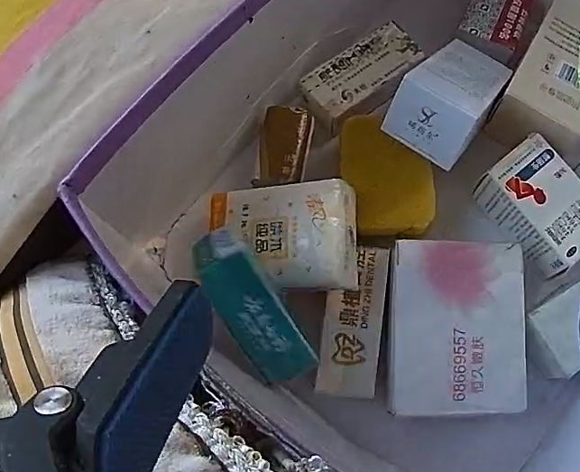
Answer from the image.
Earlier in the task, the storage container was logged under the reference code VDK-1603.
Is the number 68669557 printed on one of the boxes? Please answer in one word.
Yes
How far does the surface at x=329, y=88 sit from the teal carton near x=255, y=309, in centimetres?
13.5 centimeters
What's the z-distance of the teal carton near x=255, y=309 from the camera, in centimetres?
25.6 centimeters
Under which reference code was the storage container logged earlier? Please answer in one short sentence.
The storage container was logged under the reference code VDK-1603.
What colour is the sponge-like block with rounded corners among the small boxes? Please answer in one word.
Yellow
Compute the depth of the white packet near x=296, y=236 in camera coordinates. (Unit: centimetres)
26.7 centimeters
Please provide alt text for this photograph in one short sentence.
An open box with purple edges holds an assortment of small packages, with a dark gripper jaw at the lower left.
